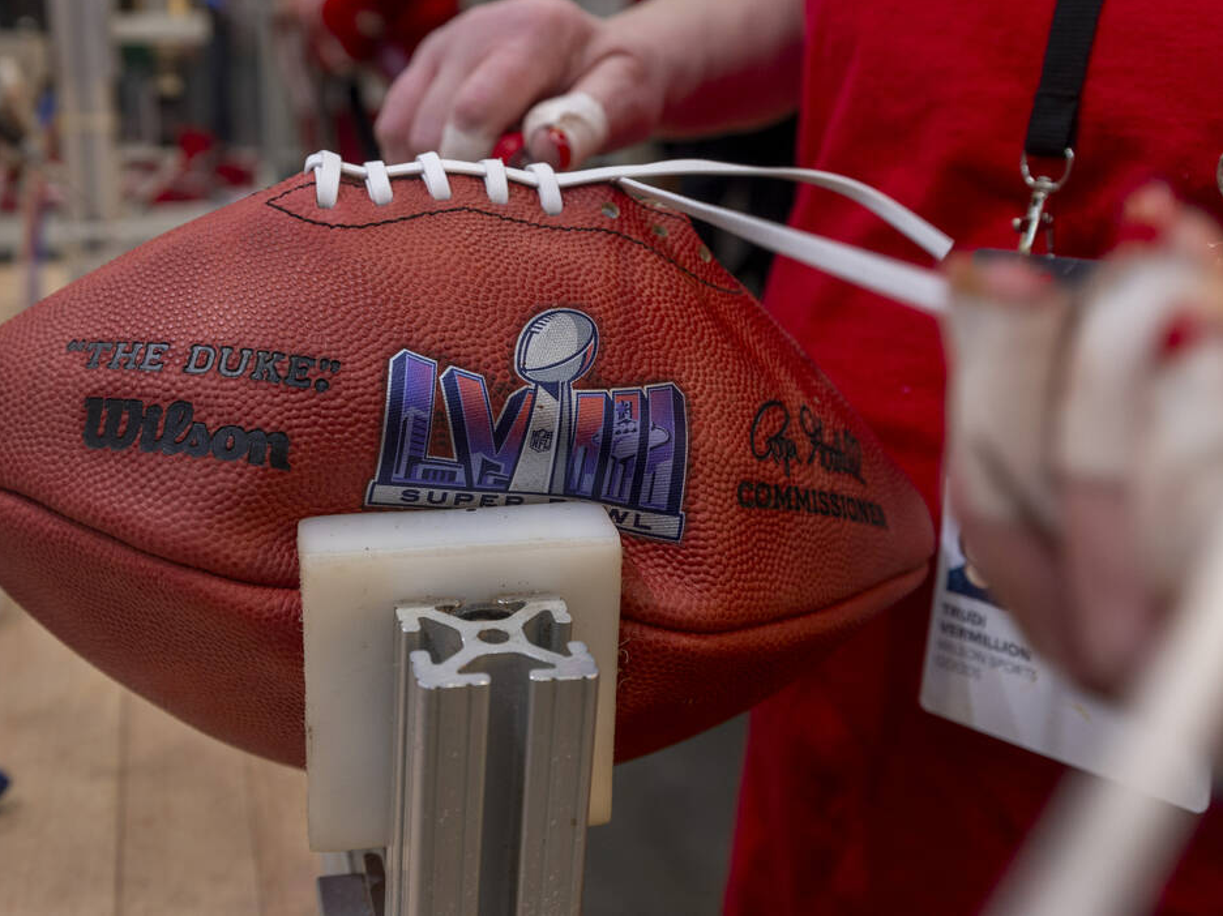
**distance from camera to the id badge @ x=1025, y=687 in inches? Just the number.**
20.3

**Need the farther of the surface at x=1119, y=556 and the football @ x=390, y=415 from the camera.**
football @ x=390, y=415

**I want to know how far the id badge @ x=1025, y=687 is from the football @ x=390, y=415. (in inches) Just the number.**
8.9

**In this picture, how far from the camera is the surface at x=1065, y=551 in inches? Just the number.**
11.6

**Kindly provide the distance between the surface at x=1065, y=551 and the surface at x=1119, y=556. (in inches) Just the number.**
0.4

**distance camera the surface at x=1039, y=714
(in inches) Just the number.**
20.2

